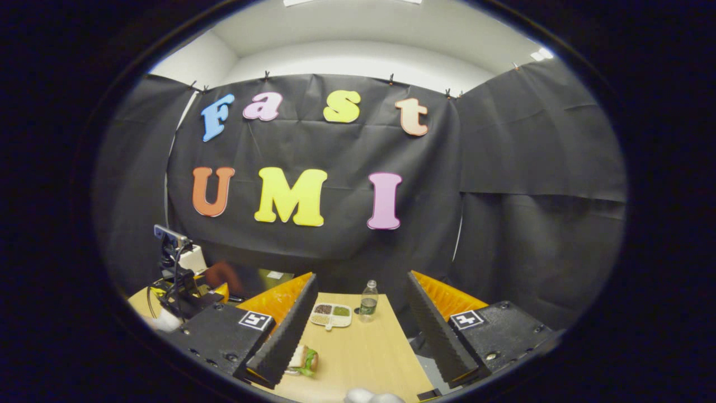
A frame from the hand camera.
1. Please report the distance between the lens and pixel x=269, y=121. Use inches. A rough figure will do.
30 in
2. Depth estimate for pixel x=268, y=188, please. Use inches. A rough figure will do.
31 in
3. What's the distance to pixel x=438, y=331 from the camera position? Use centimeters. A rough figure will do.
6 cm
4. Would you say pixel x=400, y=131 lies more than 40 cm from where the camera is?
Yep
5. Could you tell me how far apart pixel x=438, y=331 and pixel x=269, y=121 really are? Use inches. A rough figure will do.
41 in
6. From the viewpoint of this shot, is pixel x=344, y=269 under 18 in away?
Nope
